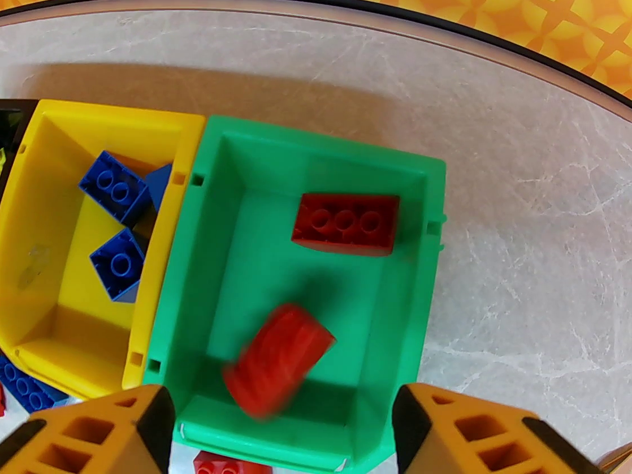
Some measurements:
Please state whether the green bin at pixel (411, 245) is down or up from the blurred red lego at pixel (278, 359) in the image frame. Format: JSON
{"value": "up"}
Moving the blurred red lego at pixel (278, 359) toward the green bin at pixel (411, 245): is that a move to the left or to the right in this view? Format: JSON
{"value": "right"}
